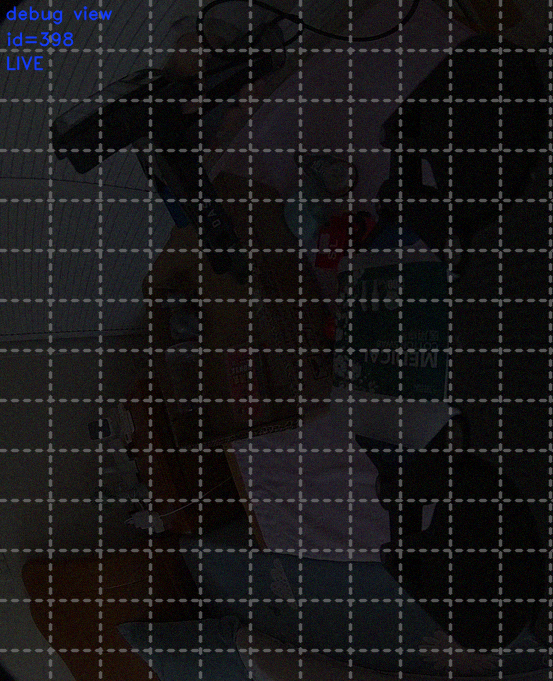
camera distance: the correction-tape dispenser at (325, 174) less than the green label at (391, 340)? No
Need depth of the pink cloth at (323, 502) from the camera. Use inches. 12.4 inches
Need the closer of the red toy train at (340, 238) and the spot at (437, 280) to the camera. The spot at (437, 280)
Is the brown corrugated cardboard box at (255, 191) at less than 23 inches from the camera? Yes
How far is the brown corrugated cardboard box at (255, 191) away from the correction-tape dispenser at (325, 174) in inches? 2.9 inches
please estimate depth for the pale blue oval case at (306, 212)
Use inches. 11.0 inches
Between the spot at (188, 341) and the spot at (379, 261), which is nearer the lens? The spot at (379, 261)
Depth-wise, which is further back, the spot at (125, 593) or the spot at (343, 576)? The spot at (125, 593)
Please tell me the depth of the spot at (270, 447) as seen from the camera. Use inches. 14.5 inches
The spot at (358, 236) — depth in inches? 9.4 inches
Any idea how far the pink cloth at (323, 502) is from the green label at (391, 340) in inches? 10.4 inches
